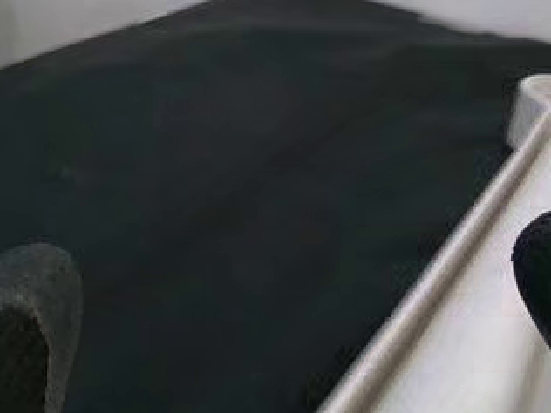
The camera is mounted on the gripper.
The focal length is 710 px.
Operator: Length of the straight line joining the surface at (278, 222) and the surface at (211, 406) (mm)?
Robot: approximately 116 millimetres
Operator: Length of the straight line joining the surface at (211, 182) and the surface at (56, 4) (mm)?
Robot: approximately 630 millimetres
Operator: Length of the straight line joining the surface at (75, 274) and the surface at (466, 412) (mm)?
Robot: approximately 123 millimetres
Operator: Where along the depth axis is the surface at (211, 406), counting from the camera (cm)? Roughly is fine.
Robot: approximately 23 centimetres
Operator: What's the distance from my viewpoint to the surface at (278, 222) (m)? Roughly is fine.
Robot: approximately 0.32 metres
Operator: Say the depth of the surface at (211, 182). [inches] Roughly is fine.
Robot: approximately 14 inches
